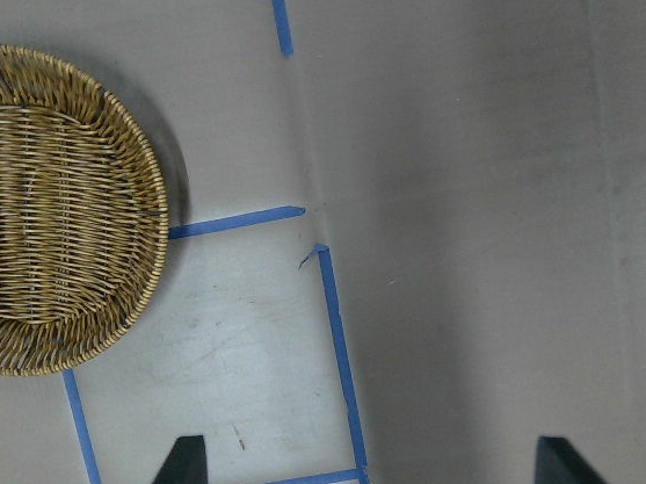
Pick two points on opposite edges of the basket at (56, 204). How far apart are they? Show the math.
Physical size ≈ 24.0 cm
Edges: (55, 57), (55, 371)
Apparent size = 371 − 57 = 314 px
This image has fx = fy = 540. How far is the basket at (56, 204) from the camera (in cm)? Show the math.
Depth = focal length × physical size / apparent size = 540 × 24.0 / 314 = 41.3 cm
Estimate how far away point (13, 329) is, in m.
0.450
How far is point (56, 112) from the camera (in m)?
0.427
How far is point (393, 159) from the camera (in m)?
0.438
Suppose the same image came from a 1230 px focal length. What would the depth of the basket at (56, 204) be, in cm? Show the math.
Depth = focal length × physical size / apparent size = 1230 × 24.0 / 314 = 94.0 cm
